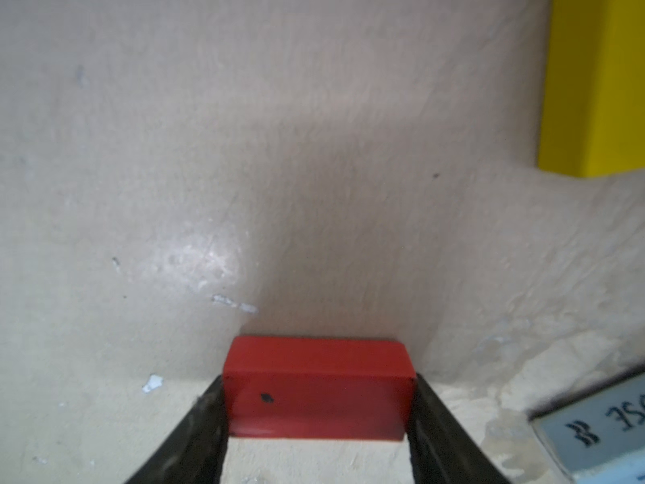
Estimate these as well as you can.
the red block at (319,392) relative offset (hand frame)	right by 1 mm, up by 9 mm, back by 6 mm
